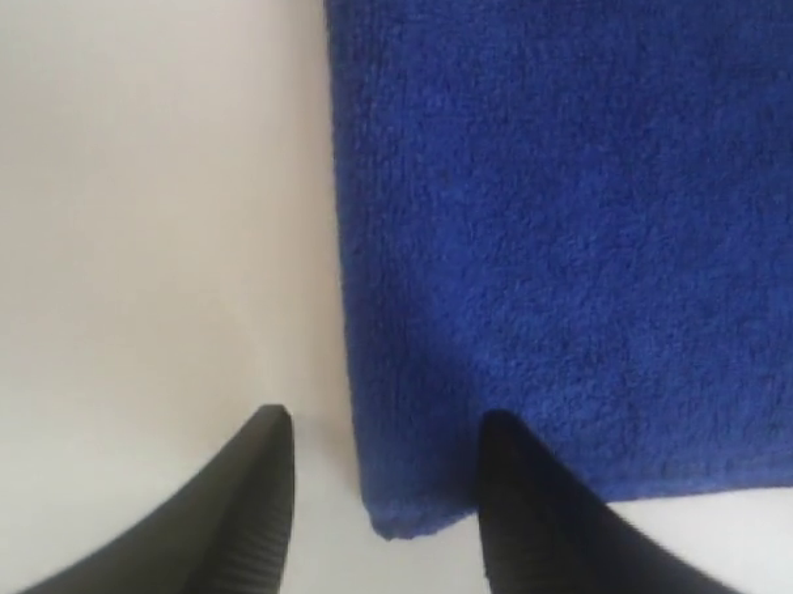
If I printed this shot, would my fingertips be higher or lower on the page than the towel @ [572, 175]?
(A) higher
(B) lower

B

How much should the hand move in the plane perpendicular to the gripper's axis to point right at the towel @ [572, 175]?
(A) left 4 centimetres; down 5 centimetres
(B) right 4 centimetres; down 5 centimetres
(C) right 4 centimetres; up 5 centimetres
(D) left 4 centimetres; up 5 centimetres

C

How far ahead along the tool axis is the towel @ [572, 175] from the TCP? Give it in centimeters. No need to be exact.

2 centimetres

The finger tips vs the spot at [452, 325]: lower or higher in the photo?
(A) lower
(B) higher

A

